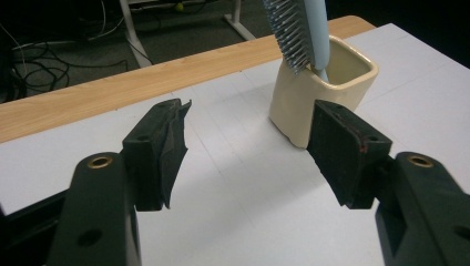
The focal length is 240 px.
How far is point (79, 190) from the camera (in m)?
0.062
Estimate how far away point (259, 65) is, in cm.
41.1
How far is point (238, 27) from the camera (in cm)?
178.0
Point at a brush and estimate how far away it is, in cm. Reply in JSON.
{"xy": [302, 30], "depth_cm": 19.5}
